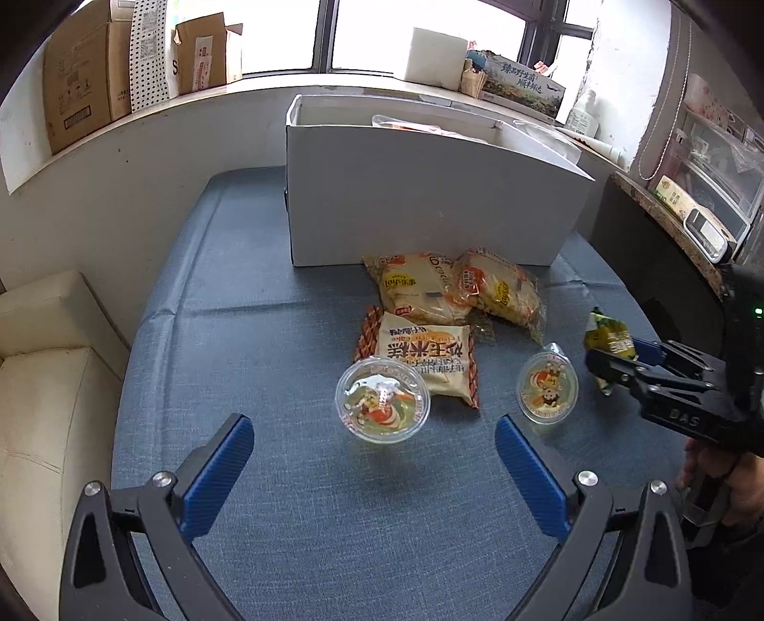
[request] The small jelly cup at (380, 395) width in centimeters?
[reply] 4.8
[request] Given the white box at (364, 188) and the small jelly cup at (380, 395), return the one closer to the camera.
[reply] small jelly cup
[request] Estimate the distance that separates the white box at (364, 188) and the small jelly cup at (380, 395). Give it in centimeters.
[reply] 14.3
